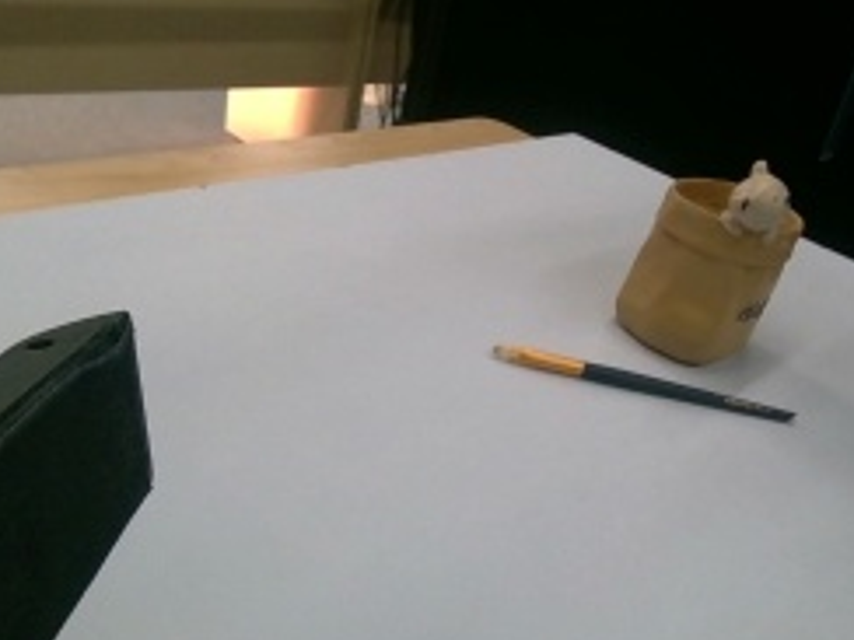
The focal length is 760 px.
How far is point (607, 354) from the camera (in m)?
0.388
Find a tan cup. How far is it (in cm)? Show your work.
Pixel: (705, 271)
Opposite edges: (646, 241), (765, 301)
Size in the image = sqrt((765 - 646)^2 + (301 - 241)^2) = 133 px
Physical size: about 6.6 cm
Depth = focal length * physical size / size in the image = 760 * 6.6 / 133 = 37.7 cm
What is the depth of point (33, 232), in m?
0.368
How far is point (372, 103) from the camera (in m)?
2.043
